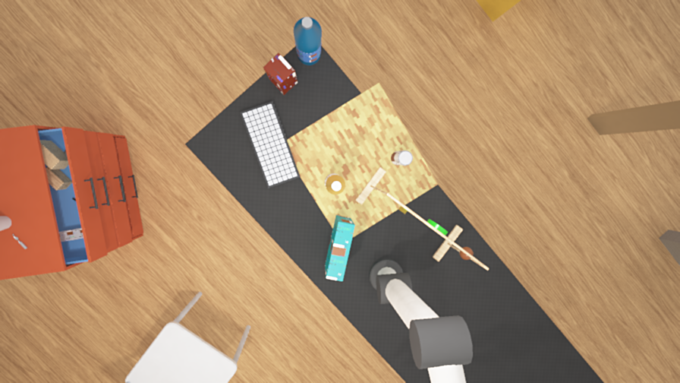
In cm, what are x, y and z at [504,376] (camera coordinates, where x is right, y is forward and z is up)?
(69.0, 153.6, -77.6)

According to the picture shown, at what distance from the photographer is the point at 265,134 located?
53.68 inches

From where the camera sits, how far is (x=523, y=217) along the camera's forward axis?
2.447m

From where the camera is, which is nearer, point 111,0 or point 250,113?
point 250,113

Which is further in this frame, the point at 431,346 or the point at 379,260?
the point at 379,260

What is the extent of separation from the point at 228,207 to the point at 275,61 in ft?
4.402

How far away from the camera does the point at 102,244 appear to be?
1.683 meters

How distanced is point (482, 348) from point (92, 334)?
2320 millimetres

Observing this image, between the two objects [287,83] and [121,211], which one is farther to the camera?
[121,211]

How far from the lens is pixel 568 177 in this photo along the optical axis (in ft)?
8.015

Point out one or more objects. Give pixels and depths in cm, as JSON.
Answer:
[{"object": "keyboard", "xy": [269, 144], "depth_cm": 137.1}, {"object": "can", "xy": [401, 157], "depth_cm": 128.7}, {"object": "box", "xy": [339, 248], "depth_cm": 127.9}, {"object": "bottle", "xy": [335, 184], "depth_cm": 121.7}]

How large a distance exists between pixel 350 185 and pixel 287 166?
253 millimetres

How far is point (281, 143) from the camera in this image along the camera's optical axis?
137.0 cm

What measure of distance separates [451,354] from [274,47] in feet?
6.625

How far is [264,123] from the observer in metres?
1.360

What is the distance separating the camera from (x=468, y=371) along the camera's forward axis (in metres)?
1.523

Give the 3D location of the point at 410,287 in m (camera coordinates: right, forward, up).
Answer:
(0.244, 1.257, -0.330)

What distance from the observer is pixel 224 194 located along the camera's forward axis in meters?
2.301
